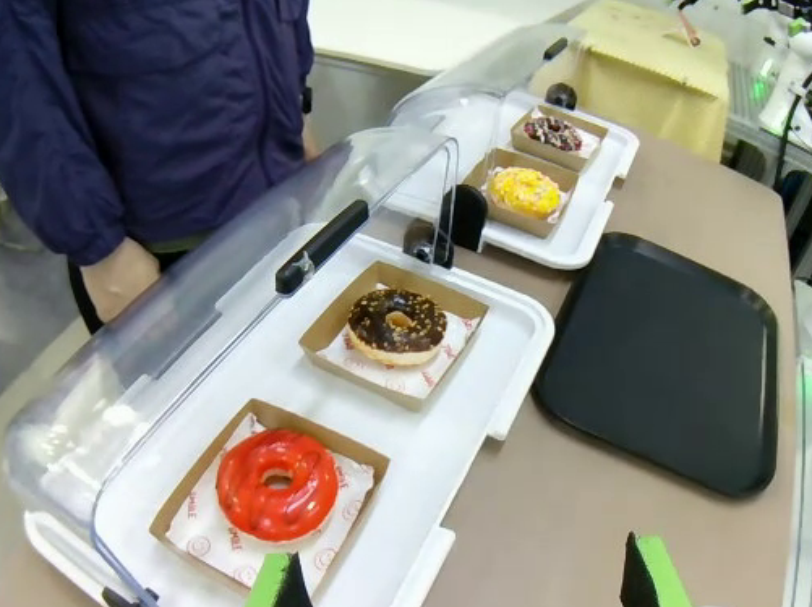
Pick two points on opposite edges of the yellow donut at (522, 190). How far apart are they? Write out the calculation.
Physical span ≈ 9.1 cm
Opposite edges: (493, 180), (559, 202)
Apparent span = √((559 − 493)² + (202 − 180)²) = 70 px
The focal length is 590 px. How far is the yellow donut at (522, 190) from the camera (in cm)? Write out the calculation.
Depth = focal length × physical span / apparent span = 590 × 9.1 / 70 = 76.7 cm
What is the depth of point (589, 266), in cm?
68.9
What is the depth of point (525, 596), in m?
0.422
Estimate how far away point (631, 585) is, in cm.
12.5
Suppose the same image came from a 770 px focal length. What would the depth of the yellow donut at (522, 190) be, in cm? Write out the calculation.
Depth = focal length × physical span / apparent span = 770 × 9.1 / 70 = 100.1 cm
